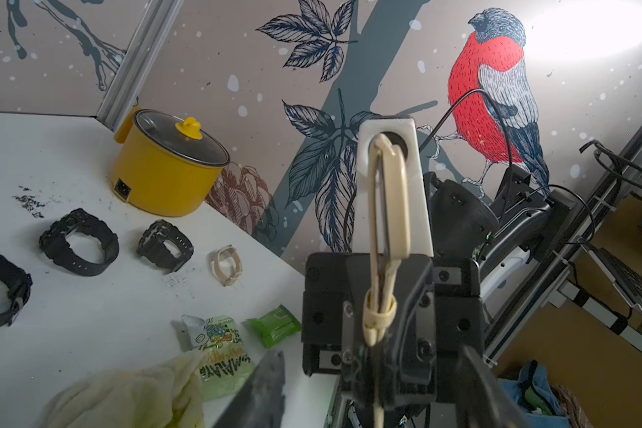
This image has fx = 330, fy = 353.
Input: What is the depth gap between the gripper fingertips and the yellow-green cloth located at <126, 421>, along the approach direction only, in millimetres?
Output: 88 mm
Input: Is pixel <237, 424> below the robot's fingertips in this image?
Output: yes
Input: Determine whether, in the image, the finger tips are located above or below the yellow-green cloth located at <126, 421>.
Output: above
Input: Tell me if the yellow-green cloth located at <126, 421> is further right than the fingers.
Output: no
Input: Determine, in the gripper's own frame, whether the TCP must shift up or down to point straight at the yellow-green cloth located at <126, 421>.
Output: down
